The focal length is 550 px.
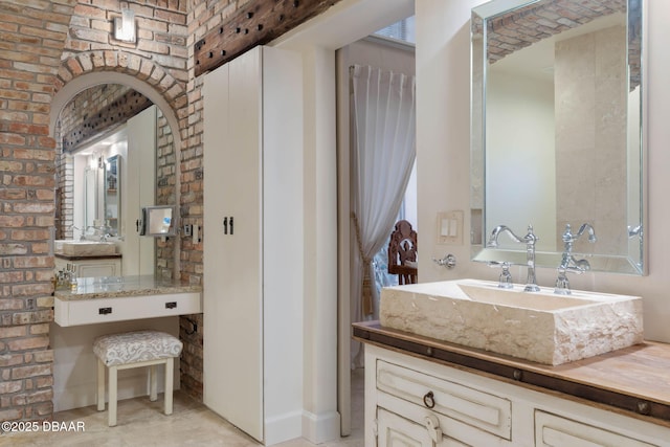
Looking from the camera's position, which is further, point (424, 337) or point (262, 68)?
point (262, 68)

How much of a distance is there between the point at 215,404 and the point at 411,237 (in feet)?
6.58

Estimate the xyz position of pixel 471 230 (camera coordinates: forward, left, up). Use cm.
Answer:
(201, -50, -3)

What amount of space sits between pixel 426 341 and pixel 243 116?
77.1 inches

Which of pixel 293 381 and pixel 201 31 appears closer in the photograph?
pixel 293 381

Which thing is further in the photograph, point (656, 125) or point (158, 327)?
point (158, 327)

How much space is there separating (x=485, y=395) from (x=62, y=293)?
2.62 metres

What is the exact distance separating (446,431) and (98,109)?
121 inches

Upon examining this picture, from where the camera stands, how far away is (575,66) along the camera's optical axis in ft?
5.69

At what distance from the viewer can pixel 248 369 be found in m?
3.02

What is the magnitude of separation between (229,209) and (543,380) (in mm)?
2312

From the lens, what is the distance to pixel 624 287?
5.15 ft

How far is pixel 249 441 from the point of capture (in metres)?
2.97

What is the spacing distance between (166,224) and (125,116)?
0.78m

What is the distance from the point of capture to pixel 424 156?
222cm

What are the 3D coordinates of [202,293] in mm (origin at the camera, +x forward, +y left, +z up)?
(3551, 857, -454)

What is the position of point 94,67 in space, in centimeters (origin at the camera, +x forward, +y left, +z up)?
(350, 154, 100)

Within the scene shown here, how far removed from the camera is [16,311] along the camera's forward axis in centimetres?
312

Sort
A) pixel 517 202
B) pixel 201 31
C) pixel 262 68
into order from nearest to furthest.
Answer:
pixel 517 202 < pixel 262 68 < pixel 201 31

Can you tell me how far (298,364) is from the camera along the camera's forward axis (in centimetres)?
305

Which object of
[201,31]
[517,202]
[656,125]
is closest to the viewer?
[656,125]

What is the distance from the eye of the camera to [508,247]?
1.91m

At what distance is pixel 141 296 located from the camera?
3336 millimetres
